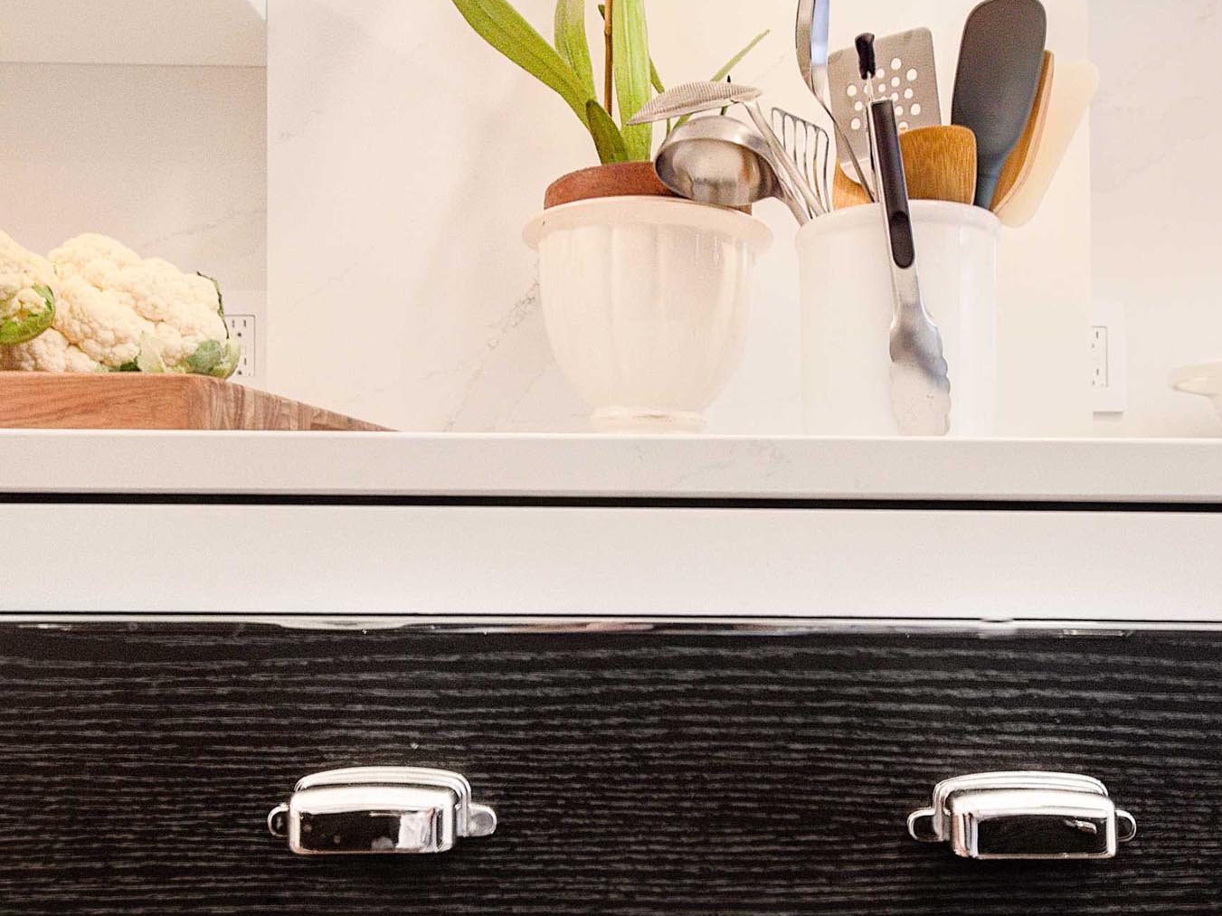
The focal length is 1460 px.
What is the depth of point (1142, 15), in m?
1.366
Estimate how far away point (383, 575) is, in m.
0.691
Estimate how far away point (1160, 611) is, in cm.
69.7
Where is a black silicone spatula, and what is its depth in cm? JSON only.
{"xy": [998, 80], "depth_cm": 104.7}
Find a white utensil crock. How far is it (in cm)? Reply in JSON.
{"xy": [868, 314], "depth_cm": 92.6}
